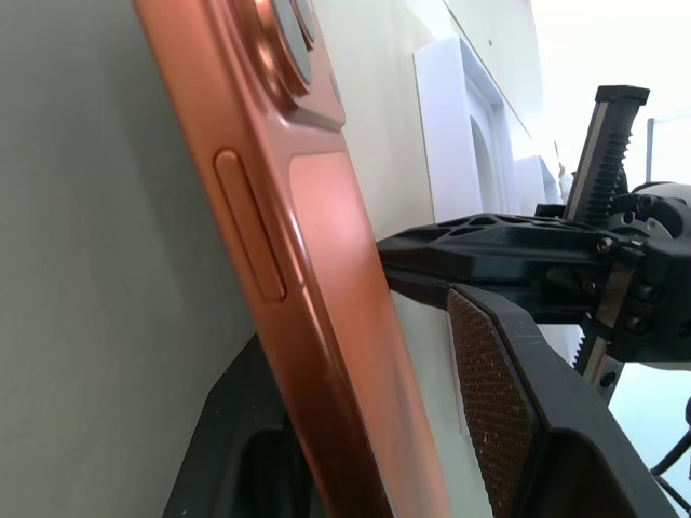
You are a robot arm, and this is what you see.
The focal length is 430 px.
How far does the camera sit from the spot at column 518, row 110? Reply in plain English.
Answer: The camera's distance to the spot at column 518, row 110 comes out to 43.8 cm.
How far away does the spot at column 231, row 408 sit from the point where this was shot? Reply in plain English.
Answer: In camera coordinates, the spot at column 231, row 408 has a depth of 6.8 cm.
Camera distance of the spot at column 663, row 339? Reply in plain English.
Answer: In this image, the depth of the spot at column 663, row 339 is roughly 13.1 cm.
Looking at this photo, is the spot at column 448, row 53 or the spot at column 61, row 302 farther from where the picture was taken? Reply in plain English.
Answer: Of the spot at column 448, row 53 and the spot at column 61, row 302, the one with the larger depth is the spot at column 448, row 53.
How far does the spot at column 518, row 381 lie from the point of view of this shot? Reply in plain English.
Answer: The scene depth at the spot at column 518, row 381 is 6.3 cm.
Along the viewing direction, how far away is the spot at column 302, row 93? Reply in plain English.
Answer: Looking through the camera, the spot at column 302, row 93 is about 7.3 cm away.
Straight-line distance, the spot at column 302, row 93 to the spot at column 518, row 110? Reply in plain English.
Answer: Going straight from the spot at column 302, row 93 to the spot at column 518, row 110 covers 42.9 cm.
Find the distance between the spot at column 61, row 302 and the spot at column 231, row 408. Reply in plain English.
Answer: Going straight from the spot at column 61, row 302 to the spot at column 231, row 408 covers 3.1 cm.
